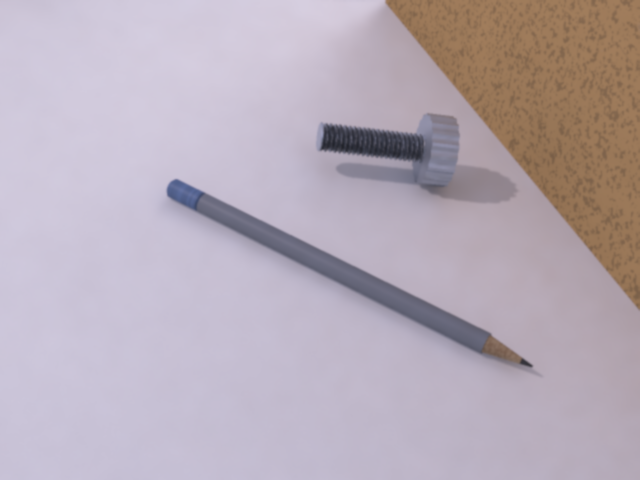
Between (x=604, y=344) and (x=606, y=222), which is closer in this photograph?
(x=604, y=344)

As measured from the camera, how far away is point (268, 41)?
1.630 feet

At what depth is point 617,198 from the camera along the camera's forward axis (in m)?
0.37

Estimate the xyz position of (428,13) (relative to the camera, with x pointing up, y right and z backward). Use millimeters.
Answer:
(118, 56, -519)

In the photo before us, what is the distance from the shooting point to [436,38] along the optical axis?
51.1 centimetres

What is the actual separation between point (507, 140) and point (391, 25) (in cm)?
13.0

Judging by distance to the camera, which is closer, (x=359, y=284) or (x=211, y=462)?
(x=211, y=462)

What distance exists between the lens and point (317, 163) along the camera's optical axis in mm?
406

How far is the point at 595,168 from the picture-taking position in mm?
384

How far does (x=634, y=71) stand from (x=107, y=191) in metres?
0.20

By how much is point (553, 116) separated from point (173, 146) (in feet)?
0.51

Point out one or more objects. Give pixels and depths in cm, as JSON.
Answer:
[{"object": "pen", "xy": [342, 272], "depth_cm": 33.7}]

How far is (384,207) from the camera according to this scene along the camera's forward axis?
0.39 m

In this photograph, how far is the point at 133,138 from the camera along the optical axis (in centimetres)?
39.6

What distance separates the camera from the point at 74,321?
301mm

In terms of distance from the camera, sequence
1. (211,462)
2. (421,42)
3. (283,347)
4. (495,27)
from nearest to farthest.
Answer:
1. (211,462)
2. (283,347)
3. (495,27)
4. (421,42)

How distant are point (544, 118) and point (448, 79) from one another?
0.09 metres

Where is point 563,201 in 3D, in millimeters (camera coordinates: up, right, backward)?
(16, 99, -405)
